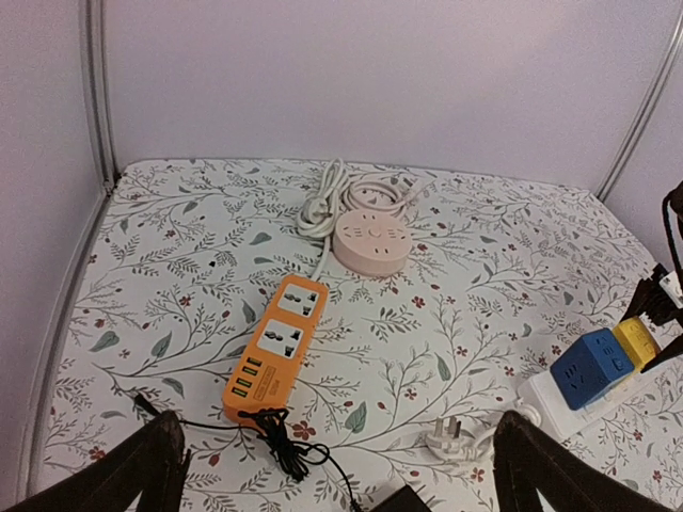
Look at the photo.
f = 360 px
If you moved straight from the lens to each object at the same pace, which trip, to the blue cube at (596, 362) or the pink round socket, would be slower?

The pink round socket.

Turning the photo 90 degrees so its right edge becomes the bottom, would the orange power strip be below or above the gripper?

Above.

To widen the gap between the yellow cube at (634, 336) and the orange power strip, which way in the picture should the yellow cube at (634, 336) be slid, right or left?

Right.

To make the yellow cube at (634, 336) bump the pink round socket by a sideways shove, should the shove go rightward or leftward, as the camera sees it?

Leftward.

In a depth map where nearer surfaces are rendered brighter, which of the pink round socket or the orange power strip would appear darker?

The pink round socket.

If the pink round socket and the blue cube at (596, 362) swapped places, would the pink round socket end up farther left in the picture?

No.

